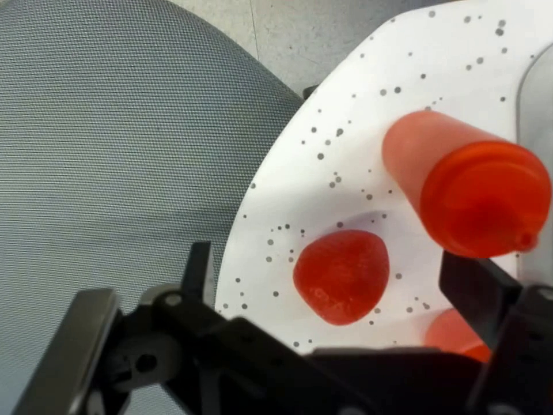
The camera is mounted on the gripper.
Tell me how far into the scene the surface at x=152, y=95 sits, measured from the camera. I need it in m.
0.308 meters

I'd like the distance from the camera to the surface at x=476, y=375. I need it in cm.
8.8 centimeters

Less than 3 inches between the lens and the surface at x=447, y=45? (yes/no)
no

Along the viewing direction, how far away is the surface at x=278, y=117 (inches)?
11.9 inches

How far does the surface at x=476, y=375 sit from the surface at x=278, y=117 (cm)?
23.9 centimeters

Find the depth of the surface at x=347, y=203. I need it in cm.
21.8 centimeters

